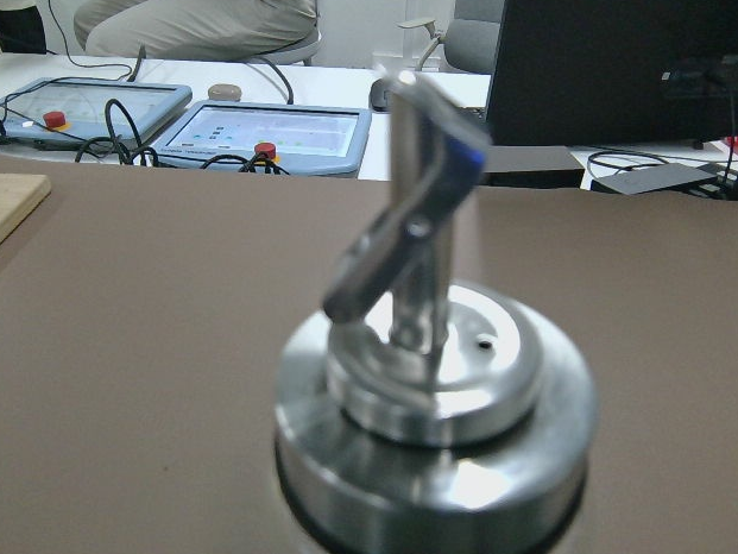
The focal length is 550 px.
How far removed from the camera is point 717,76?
55.5cm

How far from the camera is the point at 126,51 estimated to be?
3.954 ft

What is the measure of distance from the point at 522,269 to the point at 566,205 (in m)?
0.12

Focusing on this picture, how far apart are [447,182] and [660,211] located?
1.553 feet

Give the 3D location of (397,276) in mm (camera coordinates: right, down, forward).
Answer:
(8, 0, 157)

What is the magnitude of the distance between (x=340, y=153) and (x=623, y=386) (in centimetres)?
52.1

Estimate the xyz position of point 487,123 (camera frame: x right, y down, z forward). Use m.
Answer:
(0.119, -0.155, 0.552)

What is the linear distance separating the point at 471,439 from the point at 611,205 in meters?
0.43

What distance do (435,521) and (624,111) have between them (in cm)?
52.8

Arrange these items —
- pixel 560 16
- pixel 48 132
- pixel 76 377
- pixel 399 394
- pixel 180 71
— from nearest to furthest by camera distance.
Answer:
pixel 399 394, pixel 76 377, pixel 560 16, pixel 48 132, pixel 180 71

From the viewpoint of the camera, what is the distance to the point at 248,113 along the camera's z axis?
885 millimetres

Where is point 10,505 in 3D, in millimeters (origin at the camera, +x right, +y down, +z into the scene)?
(-183, 116, 277)

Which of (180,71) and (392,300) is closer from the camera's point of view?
(392,300)

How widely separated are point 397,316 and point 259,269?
0.927 feet

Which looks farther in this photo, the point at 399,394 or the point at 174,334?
the point at 174,334

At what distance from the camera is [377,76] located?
3.706 feet

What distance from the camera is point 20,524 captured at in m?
0.27

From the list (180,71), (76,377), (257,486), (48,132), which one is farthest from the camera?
(180,71)

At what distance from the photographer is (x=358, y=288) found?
16.2cm

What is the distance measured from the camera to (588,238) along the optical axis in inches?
19.26

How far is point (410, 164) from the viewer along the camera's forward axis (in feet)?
0.46

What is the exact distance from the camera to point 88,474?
293 millimetres
